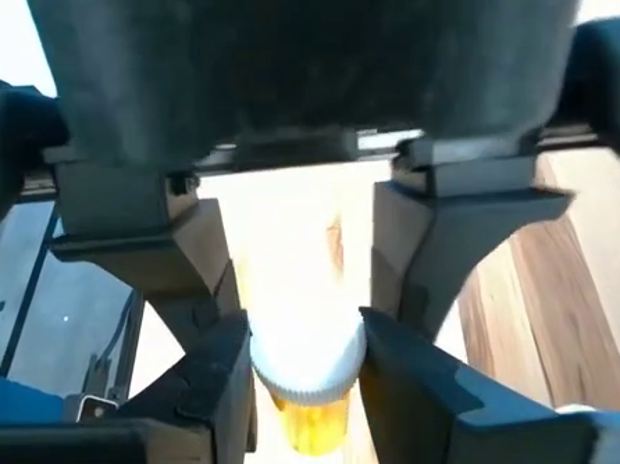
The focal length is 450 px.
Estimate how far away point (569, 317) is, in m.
0.30
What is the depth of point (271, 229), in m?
0.46
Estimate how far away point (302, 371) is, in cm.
8.9
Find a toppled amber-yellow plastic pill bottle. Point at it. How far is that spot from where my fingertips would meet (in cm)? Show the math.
Where the fingertips would meet: at (306, 328), depth ≈ 10.9 cm
Toppled amber-yellow plastic pill bottle: at (307, 349), depth ≈ 9.1 cm
Forward = object depth - fingertip depth = 9.1 - 10.9 = -1.8 cm
Right of the fingertips ≈ -0.1 cm
Down from the fingertips ≈ 0.1 cm
Straight-line distance = sqrt(forward^2 + right^2 + down^2) = sqrt((-1.8)^2 + (-0.1)^2 + 0.1^2) = 1.8 cm
